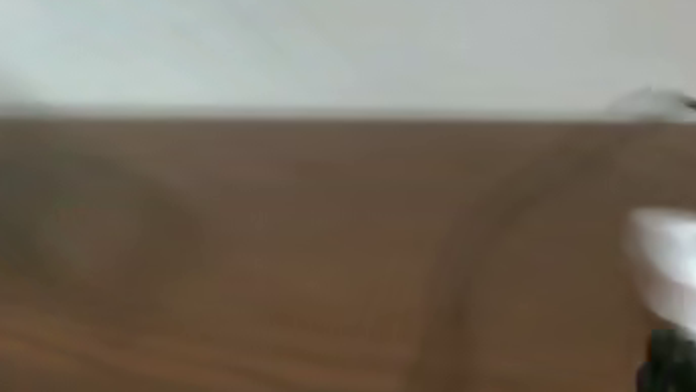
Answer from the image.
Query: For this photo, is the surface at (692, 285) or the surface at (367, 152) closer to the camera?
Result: the surface at (692, 285)
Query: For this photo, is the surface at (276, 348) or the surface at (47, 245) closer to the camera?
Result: the surface at (276, 348)
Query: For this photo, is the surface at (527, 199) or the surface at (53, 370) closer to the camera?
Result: the surface at (53, 370)
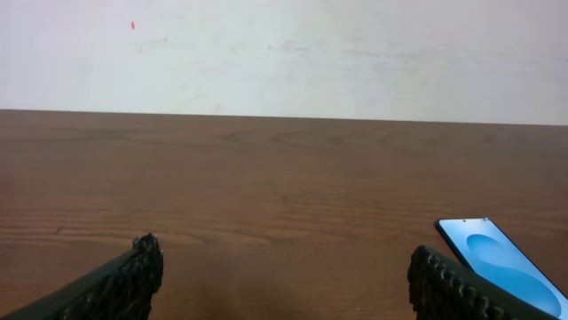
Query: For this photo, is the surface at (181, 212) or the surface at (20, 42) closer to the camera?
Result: the surface at (181, 212)
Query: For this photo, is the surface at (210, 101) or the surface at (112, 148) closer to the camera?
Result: the surface at (112, 148)
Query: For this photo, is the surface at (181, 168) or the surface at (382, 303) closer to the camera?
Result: the surface at (382, 303)
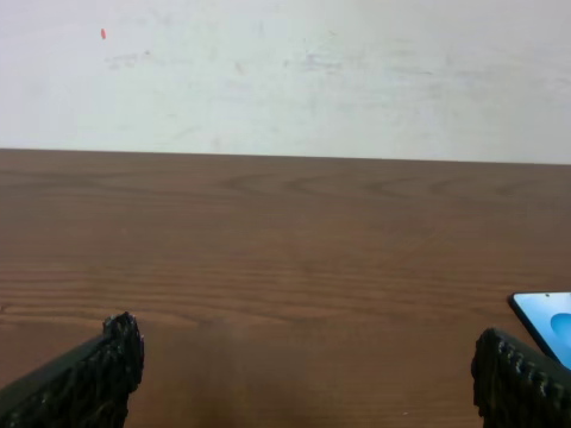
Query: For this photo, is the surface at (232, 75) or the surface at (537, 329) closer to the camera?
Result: the surface at (537, 329)
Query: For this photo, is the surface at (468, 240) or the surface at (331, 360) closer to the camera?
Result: the surface at (331, 360)
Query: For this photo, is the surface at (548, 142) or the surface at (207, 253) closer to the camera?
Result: the surface at (207, 253)
